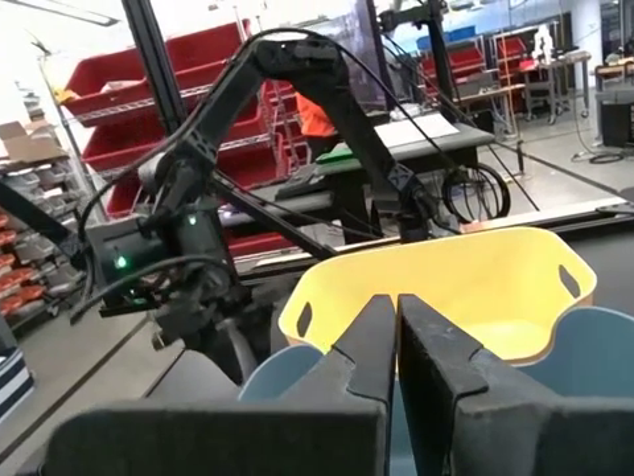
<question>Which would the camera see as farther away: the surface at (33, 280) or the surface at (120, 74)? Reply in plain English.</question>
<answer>Out of the surface at (33, 280) and the surface at (120, 74), the one further from the camera is the surface at (33, 280).</answer>
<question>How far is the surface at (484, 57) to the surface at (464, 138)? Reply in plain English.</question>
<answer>Taking depth into account, the surface at (484, 57) and the surface at (464, 138) are 378.8 cm apart.</answer>
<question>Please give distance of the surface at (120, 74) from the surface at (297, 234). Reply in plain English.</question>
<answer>The 3D distance between the surface at (120, 74) and the surface at (297, 234) comes to 299.4 cm.</answer>
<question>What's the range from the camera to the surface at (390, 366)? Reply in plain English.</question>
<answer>The camera sees the surface at (390, 366) at a depth of 6.7 cm.</answer>
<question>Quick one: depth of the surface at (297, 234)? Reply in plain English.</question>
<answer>The depth of the surface at (297, 234) is 83.5 cm.</answer>
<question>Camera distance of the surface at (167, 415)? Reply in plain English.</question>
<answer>Seen from the camera, the surface at (167, 415) lies at a depth of 3.5 cm.</answer>
